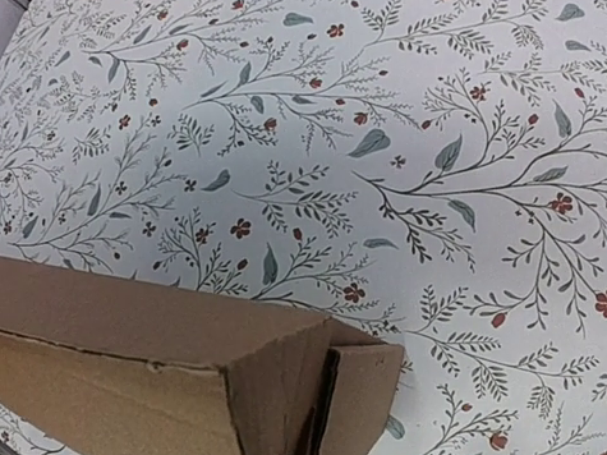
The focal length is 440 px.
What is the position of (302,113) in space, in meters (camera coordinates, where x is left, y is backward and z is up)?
(0.000, -0.358, 0.096)

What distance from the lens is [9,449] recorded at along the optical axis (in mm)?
361

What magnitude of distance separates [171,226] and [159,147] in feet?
0.28

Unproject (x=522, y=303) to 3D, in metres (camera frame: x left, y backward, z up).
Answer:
(-0.146, -0.263, -0.048)

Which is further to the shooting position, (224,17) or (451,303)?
(224,17)

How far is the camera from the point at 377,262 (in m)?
0.30

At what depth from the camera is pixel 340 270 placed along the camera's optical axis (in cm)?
30.9

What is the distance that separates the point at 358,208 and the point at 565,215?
15.2cm

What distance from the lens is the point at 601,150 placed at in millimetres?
271

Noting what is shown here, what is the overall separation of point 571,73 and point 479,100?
86 mm

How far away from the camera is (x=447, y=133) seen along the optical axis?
0.31 meters

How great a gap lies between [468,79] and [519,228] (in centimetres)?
12.5

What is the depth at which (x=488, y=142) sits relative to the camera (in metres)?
0.30

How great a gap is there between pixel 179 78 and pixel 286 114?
0.14 m

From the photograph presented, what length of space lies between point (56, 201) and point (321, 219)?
12.01 inches

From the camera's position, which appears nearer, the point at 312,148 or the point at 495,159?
the point at 495,159

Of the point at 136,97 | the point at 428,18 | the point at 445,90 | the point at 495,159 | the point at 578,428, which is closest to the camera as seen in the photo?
the point at 578,428

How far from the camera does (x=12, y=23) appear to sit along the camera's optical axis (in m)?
0.65

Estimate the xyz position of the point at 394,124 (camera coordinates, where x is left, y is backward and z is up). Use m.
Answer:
(-0.071, -0.329, 0.080)

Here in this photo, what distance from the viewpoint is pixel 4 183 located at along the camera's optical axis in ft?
1.58

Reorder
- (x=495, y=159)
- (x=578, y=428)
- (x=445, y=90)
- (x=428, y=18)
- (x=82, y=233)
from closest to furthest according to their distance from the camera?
1. (x=578, y=428)
2. (x=495, y=159)
3. (x=445, y=90)
4. (x=428, y=18)
5. (x=82, y=233)

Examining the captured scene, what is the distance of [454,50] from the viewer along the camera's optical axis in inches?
13.02

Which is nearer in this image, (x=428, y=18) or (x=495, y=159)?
(x=495, y=159)
